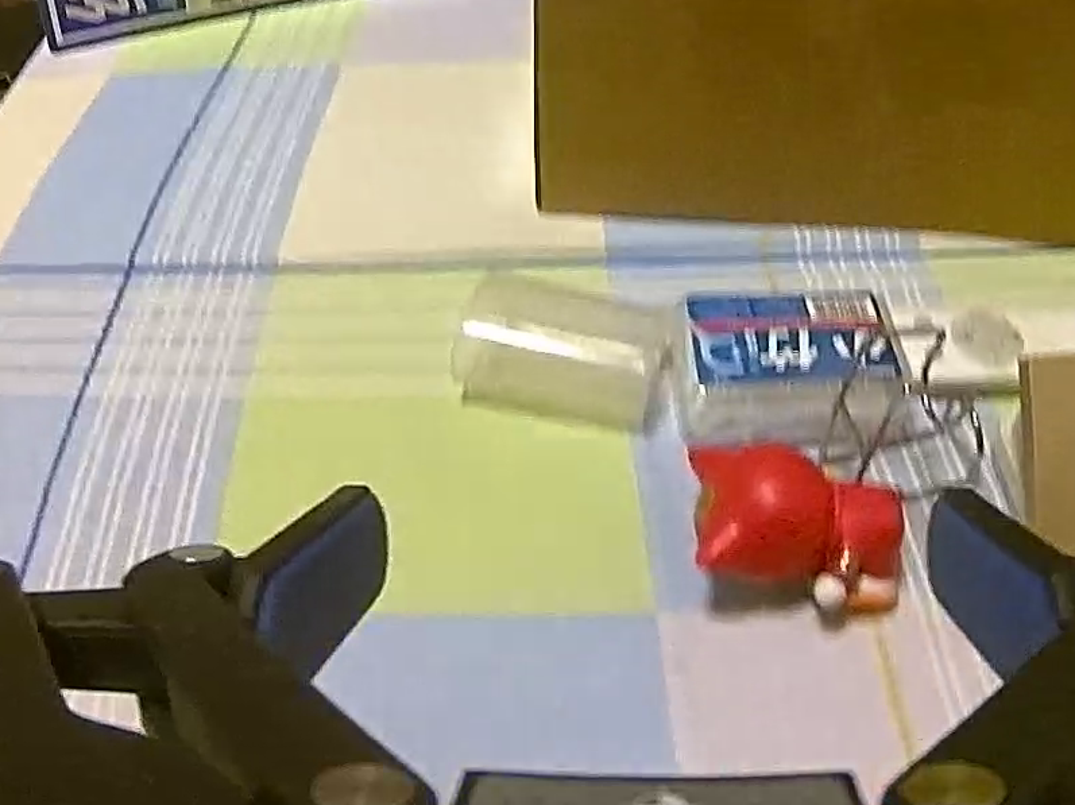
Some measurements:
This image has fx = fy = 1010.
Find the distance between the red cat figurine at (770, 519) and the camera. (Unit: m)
It's about 0.289 m away.

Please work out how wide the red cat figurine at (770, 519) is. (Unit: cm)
About 3.8 cm across.

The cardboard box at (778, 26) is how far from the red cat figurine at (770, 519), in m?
Best guess: 0.195 m.

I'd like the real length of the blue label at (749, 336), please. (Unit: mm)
73 mm end to end.

